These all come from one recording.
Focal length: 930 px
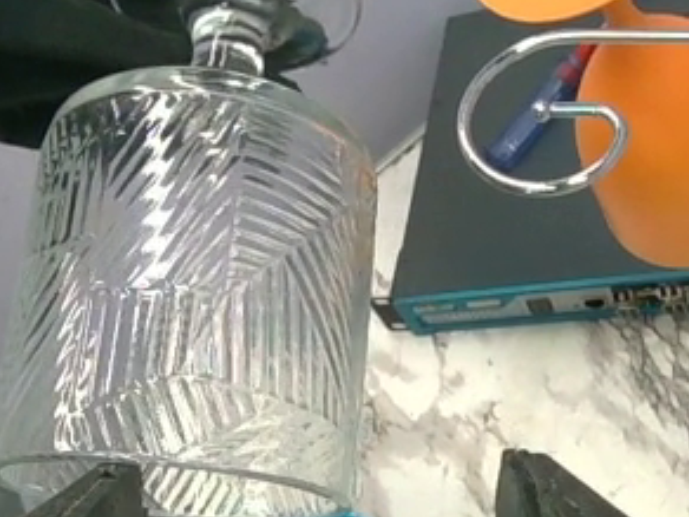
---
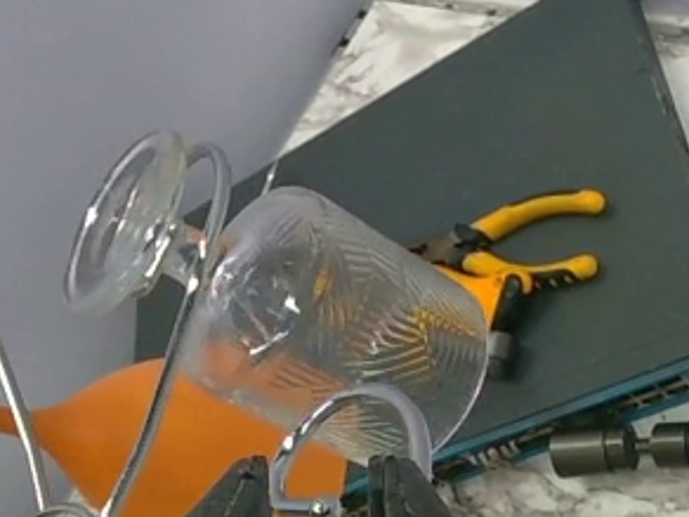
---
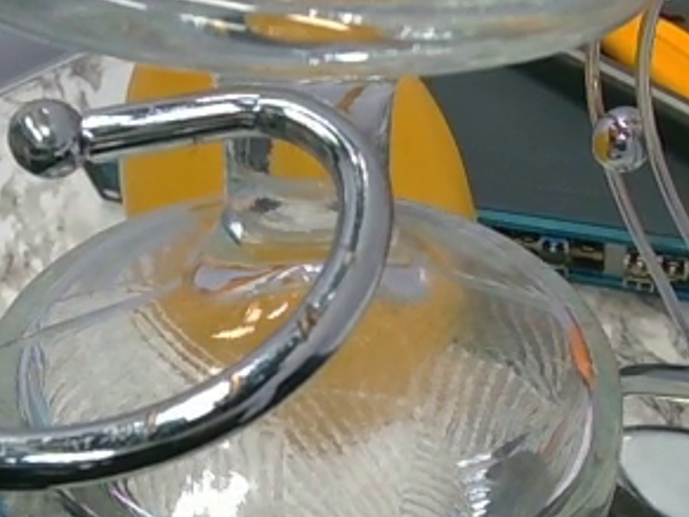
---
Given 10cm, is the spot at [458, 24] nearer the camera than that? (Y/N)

Y

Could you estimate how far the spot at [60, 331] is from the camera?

9.2cm

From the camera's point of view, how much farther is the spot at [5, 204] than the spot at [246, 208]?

48.2cm

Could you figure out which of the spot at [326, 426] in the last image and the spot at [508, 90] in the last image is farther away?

the spot at [508, 90] in the last image

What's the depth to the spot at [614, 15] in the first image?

29.7cm

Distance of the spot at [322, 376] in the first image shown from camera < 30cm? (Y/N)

Y

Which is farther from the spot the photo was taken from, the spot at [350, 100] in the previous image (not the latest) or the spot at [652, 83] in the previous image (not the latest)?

the spot at [350, 100] in the previous image (not the latest)

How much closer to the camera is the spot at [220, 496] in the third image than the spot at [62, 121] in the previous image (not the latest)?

67.3cm

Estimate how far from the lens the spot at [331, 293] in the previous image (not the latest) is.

24.8cm

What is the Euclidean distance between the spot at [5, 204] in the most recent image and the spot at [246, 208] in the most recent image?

52.1cm

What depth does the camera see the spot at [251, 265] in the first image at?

15.5cm

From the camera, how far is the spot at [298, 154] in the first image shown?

16.7cm

